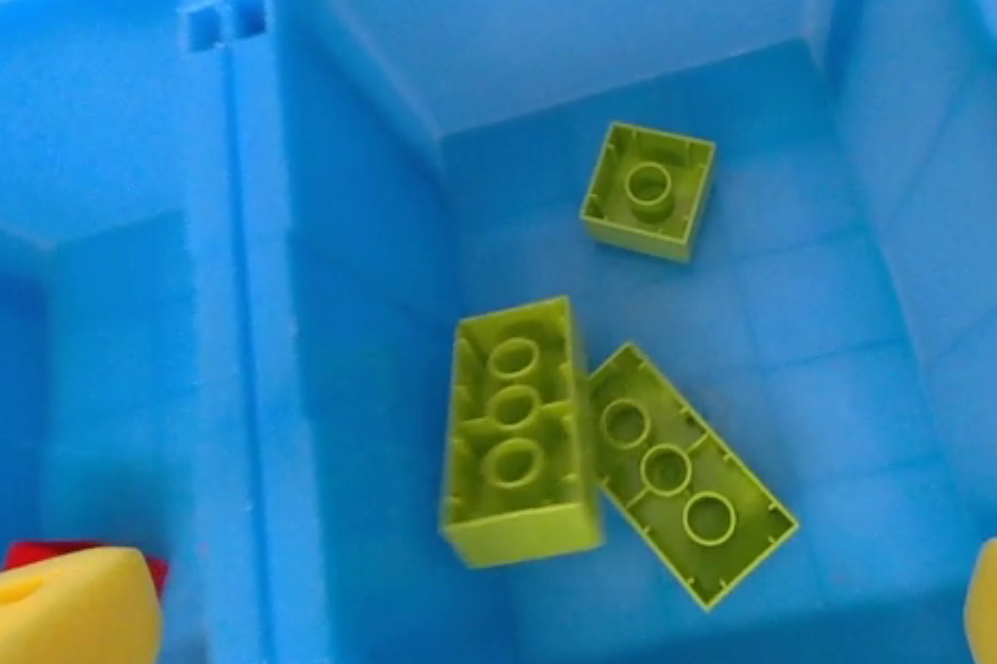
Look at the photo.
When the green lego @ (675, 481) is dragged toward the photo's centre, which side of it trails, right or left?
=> right
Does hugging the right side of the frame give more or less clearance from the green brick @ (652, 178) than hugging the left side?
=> less
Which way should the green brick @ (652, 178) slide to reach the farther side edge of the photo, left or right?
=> left
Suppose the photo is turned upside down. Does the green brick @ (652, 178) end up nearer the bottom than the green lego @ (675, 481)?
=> yes
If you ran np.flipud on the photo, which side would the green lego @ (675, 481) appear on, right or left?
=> right
